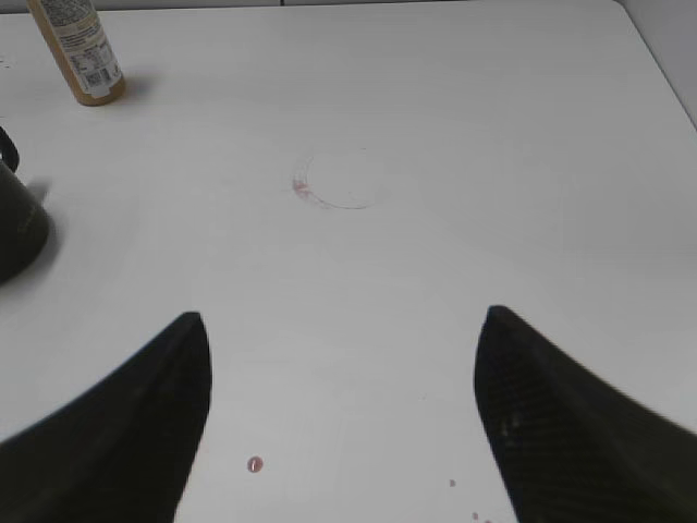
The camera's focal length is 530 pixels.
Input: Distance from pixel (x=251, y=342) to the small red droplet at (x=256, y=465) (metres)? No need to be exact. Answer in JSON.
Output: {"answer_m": 0.08}
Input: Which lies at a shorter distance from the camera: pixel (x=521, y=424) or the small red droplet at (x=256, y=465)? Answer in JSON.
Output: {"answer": "pixel (x=521, y=424)"}
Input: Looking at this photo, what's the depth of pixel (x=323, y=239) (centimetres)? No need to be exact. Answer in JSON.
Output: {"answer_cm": 41}
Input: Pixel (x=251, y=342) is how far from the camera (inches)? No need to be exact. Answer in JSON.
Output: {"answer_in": 14}
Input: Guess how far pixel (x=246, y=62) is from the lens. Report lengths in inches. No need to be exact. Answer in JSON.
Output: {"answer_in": 22}
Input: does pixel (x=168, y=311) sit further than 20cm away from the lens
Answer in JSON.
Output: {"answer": true}
